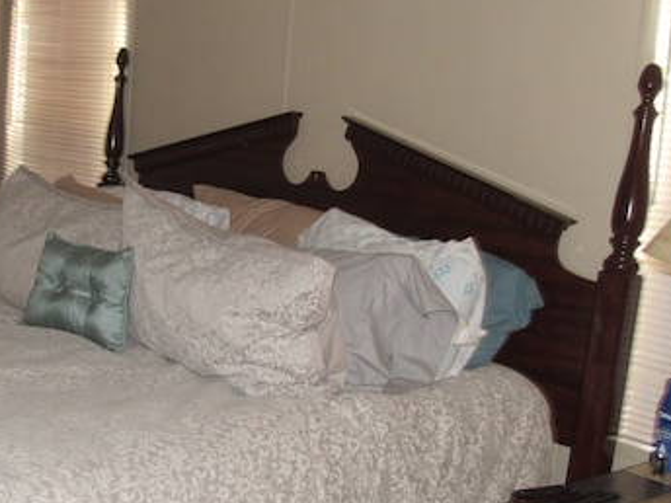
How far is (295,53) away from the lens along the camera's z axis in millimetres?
3254

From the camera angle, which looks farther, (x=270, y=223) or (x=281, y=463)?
(x=270, y=223)

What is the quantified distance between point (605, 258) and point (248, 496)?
1170 mm

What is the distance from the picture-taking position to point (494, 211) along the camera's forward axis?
2690mm

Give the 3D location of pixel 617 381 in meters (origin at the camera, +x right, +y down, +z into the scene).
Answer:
(0.66, 0.31, 2.51)

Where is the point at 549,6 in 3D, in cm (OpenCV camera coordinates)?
(53, -61, 268)

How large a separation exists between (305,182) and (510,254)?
73cm

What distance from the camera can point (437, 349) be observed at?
2.34 m

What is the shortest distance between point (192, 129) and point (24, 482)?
2.16m

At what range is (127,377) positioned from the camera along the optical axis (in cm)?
222

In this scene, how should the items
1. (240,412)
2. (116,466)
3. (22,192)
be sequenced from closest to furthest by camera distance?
(116,466), (240,412), (22,192)

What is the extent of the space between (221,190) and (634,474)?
1.53m

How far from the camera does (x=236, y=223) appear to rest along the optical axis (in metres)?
2.99

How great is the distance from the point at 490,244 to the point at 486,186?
0.15 meters

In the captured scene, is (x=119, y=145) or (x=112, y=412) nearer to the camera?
(x=112, y=412)

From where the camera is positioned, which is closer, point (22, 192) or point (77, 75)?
point (22, 192)

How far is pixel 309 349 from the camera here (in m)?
2.18

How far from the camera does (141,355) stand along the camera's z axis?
7.88 ft

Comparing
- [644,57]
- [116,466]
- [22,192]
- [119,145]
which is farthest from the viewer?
[119,145]

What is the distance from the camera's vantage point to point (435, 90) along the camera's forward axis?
2900 millimetres

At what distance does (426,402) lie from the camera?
2.28 metres

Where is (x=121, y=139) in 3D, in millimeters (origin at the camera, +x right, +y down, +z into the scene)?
(-781, -410, 3776)

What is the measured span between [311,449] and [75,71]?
254 centimetres
